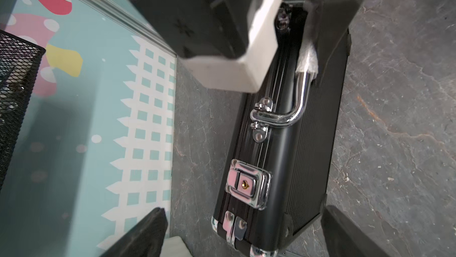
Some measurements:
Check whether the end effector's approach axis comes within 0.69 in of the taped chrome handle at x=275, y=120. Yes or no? no
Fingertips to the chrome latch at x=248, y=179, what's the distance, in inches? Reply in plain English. The gap from the gripper tips to the chrome latch at x=248, y=179 is around 1.5 in.
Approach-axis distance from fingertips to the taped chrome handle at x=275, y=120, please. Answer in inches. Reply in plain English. The forward offset of the taped chrome handle at x=275, y=120 from the gripper's fingertips along the tool axis is 2.1 in.
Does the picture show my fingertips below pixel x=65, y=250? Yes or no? No.
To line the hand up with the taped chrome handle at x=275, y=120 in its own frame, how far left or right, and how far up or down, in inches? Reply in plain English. To center the taped chrome handle at x=275, y=120 on the tool axis, the gripper moves 0.9 in right and 1.2 in up.
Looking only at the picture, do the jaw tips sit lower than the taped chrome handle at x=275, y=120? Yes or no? Yes.
